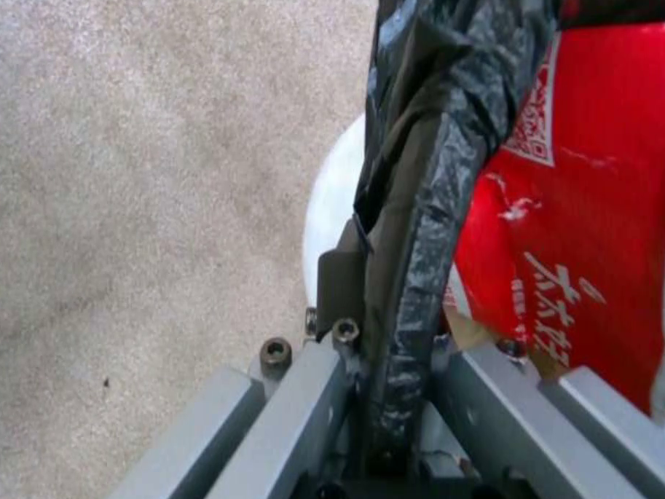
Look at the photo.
The scene depth at the surface at <339, 6> is 54.2 centimetres.
The scene depth at the surface at <228, 319> is 43.4 centimetres.
The straight-line distance between the surface at <214, 30> and the surface at <5, 468> is 39.4 centimetres.
For the surface at <5, 468> versus the surface at <363, 65>, the deeper object is the surface at <363, 65>.
